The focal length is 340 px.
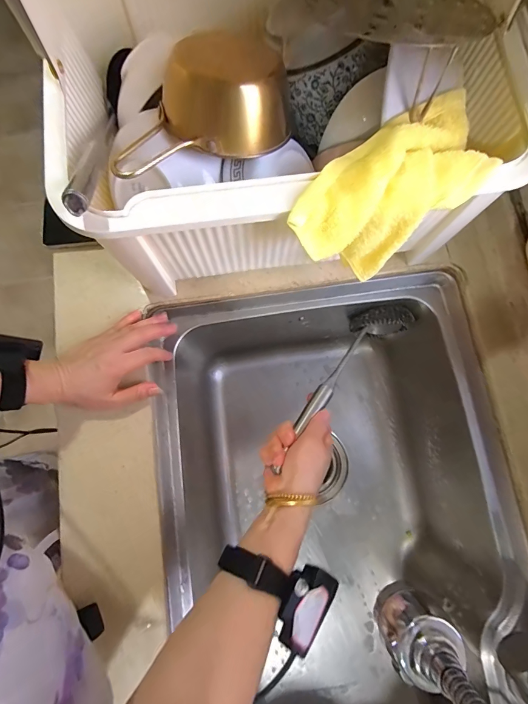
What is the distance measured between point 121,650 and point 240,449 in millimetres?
338

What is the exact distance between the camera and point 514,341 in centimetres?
43.4

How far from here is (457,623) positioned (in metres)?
0.442

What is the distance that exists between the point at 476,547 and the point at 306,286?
0.430 meters

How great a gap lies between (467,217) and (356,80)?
17.2 cm

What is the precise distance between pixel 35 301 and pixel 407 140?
5.192 feet

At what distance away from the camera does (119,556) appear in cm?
38.2

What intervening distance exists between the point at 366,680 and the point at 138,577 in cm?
46.6

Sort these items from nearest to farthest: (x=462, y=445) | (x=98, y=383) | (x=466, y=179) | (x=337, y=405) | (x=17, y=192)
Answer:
1. (x=466, y=179)
2. (x=98, y=383)
3. (x=462, y=445)
4. (x=337, y=405)
5. (x=17, y=192)

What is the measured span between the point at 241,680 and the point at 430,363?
538 mm

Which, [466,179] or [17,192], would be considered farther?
[17,192]

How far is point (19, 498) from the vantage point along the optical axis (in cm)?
38.5

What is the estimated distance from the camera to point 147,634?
37.2 cm

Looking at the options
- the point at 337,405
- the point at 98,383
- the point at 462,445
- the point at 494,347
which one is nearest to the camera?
the point at 98,383

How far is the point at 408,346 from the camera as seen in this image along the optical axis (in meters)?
0.643

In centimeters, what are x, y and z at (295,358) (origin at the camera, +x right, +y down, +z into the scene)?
(5.9, 1.3, 64.2)

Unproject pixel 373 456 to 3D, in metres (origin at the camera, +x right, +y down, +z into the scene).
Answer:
(0.202, 0.192, 0.628)

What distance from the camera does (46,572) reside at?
0.804ft

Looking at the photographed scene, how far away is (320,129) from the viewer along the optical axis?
35.4cm

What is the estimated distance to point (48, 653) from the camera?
0.207m

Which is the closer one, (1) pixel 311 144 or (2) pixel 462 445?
(1) pixel 311 144

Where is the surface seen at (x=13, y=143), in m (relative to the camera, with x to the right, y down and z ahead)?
(-1.031, -0.856, 1.398)

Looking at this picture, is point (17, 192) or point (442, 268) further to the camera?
point (17, 192)
